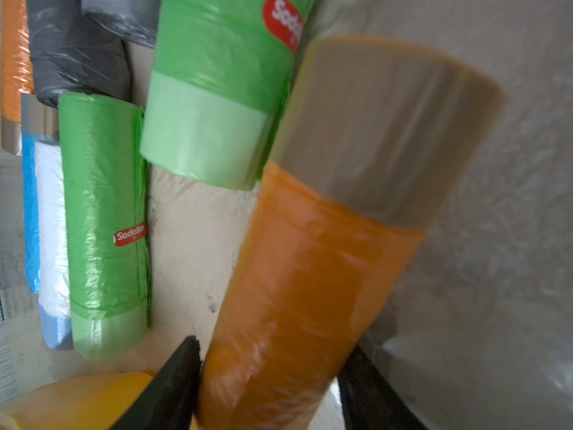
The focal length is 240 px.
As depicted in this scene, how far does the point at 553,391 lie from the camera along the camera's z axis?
7.3 centimetres

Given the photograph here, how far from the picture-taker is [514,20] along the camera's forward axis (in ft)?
0.228

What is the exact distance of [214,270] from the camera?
13.6cm

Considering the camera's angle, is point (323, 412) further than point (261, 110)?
Yes

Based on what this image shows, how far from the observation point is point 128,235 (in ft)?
0.486

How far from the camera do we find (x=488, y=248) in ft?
0.251

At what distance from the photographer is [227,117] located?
76 millimetres

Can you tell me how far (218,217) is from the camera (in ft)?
0.430

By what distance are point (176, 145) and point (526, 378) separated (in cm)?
12.3

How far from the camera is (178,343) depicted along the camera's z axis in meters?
0.160

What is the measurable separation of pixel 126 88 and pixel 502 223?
20.2 centimetres

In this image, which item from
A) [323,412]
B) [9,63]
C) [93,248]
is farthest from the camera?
[9,63]

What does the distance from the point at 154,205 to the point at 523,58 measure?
0.183m

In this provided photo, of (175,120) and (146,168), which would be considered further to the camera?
(146,168)

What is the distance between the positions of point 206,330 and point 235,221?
69 millimetres

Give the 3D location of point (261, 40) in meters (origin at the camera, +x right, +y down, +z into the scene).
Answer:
(-0.008, -0.049, 0.073)

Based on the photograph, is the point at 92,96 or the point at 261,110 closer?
the point at 261,110

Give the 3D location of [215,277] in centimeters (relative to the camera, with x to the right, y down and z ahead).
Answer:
(-4.1, 3.3, 13.6)

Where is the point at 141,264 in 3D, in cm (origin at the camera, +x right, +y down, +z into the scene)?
(-9.9, 3.2, 15.9)

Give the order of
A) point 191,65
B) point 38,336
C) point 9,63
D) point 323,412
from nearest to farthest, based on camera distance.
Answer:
point 191,65, point 323,412, point 9,63, point 38,336

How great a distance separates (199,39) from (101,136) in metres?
0.101

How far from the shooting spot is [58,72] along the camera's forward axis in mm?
126

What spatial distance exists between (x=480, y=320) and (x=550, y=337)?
14mm
